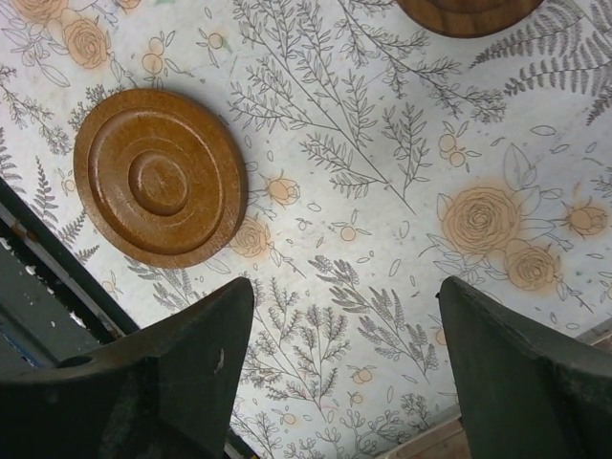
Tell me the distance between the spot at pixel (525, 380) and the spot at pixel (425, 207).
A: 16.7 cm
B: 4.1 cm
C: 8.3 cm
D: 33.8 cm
A
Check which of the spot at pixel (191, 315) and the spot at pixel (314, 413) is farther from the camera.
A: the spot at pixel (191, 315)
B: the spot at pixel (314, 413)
B
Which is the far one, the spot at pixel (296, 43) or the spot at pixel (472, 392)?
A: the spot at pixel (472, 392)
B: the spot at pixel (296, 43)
B
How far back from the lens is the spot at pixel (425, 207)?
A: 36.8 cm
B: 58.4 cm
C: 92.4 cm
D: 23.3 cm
D
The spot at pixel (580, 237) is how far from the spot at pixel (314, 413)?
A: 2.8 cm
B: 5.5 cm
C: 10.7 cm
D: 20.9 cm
D
